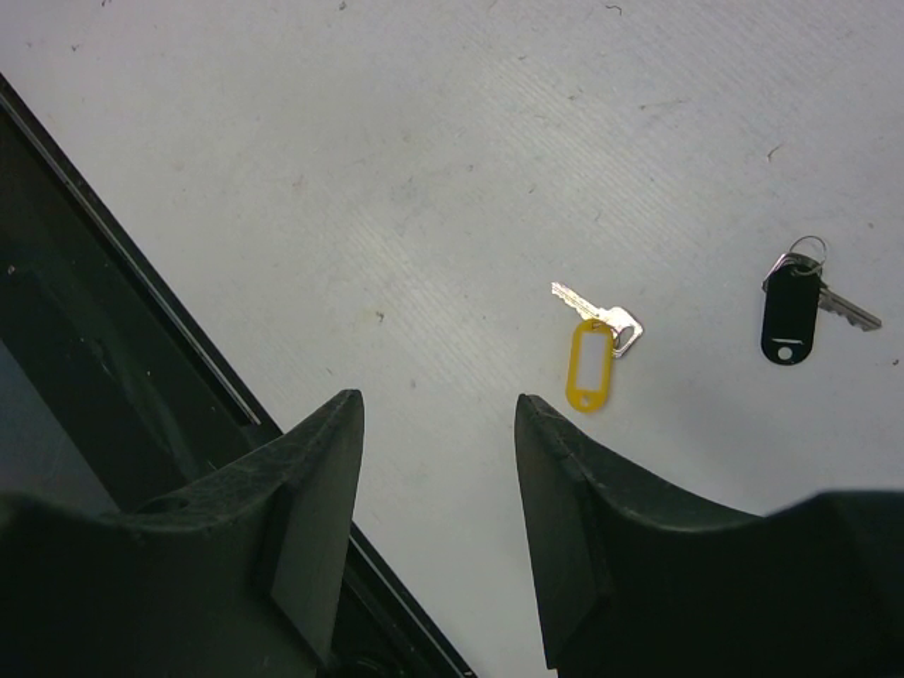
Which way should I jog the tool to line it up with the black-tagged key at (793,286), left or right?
right
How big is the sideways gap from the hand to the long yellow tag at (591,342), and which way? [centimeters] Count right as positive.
7.6
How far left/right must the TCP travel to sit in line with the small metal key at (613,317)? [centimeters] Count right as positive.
8.9
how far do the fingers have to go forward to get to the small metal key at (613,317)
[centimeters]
11.4
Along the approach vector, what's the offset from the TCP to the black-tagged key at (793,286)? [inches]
4.2
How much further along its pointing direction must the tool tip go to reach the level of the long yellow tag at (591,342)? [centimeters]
10.1
